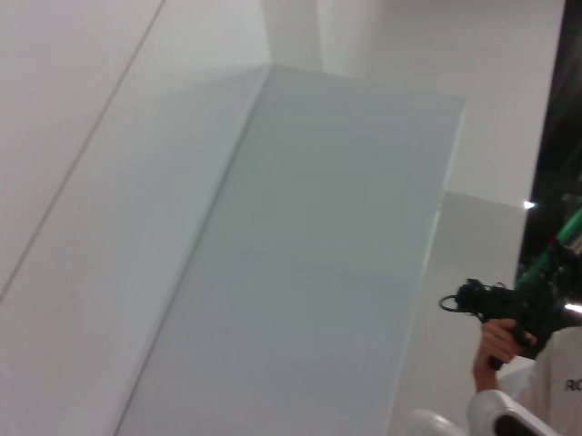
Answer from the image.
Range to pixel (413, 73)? around 205.9 centimetres
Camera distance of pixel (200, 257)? around 91.2 centimetres
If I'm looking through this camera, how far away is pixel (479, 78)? around 203.7 centimetres
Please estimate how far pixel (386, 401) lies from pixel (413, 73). around 152.2 centimetres
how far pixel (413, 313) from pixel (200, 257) around 35.2 centimetres
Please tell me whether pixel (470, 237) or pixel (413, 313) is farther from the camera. pixel (470, 237)
